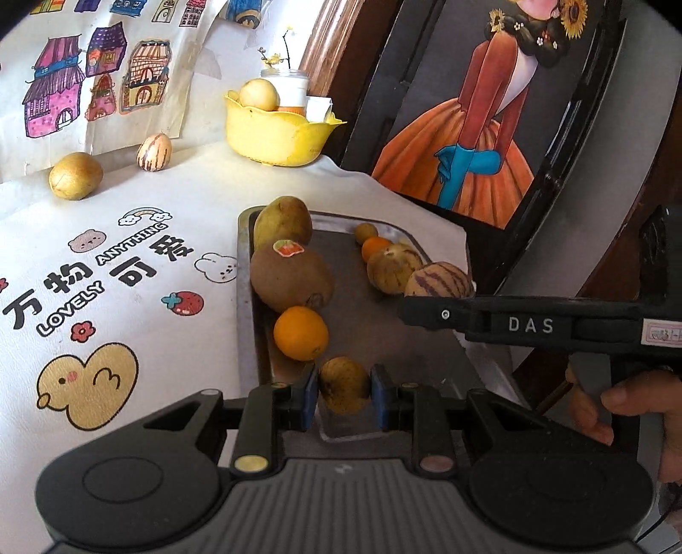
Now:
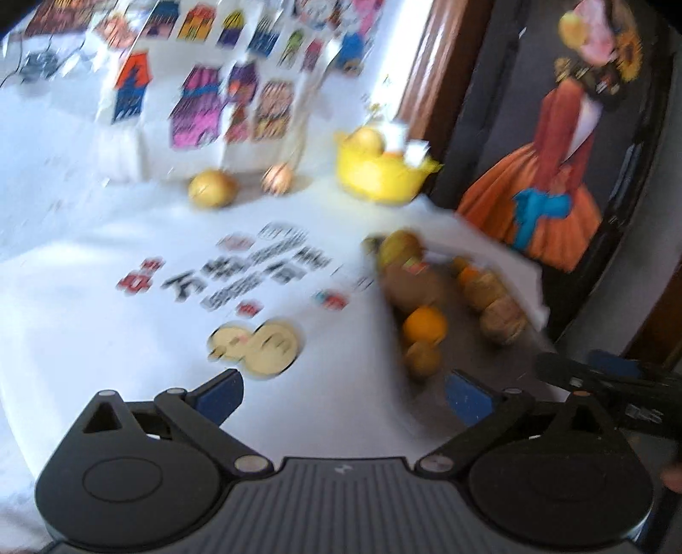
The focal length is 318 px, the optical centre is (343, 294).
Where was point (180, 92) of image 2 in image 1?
[34, 72]
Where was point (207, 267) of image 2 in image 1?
[50, 278]
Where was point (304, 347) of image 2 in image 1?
[143, 376]
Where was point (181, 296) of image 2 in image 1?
[20, 321]
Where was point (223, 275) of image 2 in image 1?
[66, 286]
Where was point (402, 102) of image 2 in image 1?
[305, 55]
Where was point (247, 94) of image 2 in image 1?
[112, 60]
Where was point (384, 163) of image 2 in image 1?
[278, 119]
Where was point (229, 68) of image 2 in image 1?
[90, 34]
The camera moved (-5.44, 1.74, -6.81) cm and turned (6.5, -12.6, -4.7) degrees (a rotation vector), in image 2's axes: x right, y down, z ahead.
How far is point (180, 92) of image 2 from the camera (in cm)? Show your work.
Match in image 1: (34, 72)
Lens distortion: too large to triangulate
Depth: about 27.6 cm
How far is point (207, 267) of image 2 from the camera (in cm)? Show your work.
Match in image 1: (50, 278)
Lens distortion: too large to triangulate
Depth: about 27.6 cm
